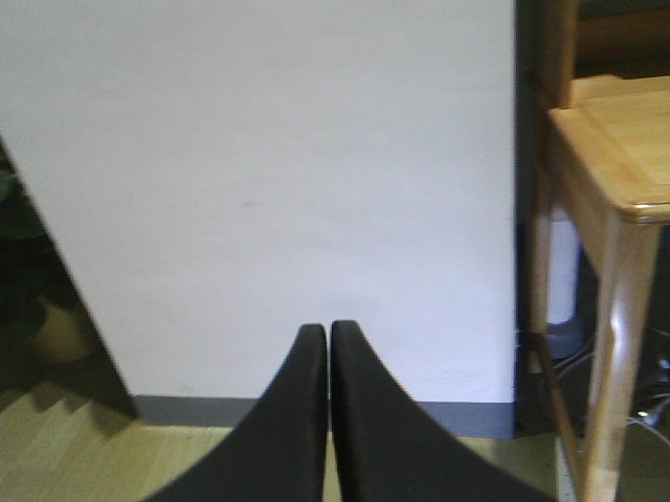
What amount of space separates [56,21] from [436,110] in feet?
1.98

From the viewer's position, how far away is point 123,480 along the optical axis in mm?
1276

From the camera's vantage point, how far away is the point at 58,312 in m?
1.49

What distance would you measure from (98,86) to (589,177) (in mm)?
745

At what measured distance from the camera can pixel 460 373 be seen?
1.09 metres

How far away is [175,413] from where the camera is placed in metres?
1.32

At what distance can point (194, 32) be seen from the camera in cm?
79.3

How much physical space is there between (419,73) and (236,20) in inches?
11.10

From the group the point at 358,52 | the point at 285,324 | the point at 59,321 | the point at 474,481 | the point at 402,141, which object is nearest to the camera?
the point at 474,481

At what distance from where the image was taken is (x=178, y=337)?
114.8 centimetres

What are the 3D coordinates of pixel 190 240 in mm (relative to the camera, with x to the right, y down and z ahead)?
(-257, 23, 1002)

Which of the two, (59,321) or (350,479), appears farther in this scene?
(59,321)

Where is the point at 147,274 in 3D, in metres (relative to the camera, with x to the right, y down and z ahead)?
(-0.361, 0.095, 1.068)

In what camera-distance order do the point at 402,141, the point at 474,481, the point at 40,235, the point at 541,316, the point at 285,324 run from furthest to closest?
the point at 40,235 > the point at 541,316 > the point at 285,324 > the point at 402,141 > the point at 474,481

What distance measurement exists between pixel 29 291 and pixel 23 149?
0.59 metres

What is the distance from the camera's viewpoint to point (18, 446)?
1.43 meters

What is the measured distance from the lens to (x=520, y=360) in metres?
1.26

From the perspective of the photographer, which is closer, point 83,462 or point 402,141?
point 402,141

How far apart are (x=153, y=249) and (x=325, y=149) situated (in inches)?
16.32

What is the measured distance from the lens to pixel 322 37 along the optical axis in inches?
30.32

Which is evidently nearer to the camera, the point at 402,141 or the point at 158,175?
the point at 402,141

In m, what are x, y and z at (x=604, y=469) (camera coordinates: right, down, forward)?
(0.417, 0.359, 0.784)

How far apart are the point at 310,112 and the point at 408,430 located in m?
0.79
